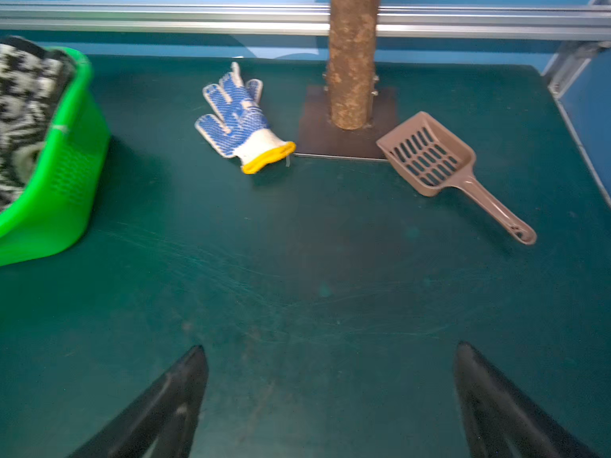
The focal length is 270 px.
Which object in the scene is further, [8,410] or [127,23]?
[127,23]

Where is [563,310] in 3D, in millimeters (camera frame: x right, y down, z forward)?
(264, 78, 258)

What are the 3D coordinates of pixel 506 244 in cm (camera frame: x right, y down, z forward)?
(23.4, 1.7, 29.4)

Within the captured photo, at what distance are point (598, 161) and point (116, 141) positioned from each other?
70.3 centimetres

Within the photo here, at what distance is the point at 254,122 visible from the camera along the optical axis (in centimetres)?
37.0

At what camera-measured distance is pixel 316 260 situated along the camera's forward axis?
1.003 ft

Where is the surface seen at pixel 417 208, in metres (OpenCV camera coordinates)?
(0.142, -0.024, 0.325)

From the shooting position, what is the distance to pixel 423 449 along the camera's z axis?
221mm

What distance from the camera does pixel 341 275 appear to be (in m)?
0.295

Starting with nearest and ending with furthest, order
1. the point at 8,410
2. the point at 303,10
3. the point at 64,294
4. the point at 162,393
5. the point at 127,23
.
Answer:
the point at 162,393 → the point at 8,410 → the point at 64,294 → the point at 303,10 → the point at 127,23

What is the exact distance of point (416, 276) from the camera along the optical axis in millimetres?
288

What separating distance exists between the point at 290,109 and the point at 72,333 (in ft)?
1.234

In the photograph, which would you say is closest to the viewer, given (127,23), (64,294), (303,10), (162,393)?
(162,393)

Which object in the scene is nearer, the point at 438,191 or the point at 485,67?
the point at 438,191

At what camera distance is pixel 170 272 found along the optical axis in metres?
0.314

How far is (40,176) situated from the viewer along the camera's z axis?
0.272 metres

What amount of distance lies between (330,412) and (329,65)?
34.8cm

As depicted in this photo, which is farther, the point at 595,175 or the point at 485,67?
the point at 485,67

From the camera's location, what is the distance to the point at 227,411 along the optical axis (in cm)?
24.7

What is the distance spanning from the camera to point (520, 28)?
35.5 cm

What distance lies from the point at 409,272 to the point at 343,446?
0.529 feet

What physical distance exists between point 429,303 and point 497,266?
0.298ft

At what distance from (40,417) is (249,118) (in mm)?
356
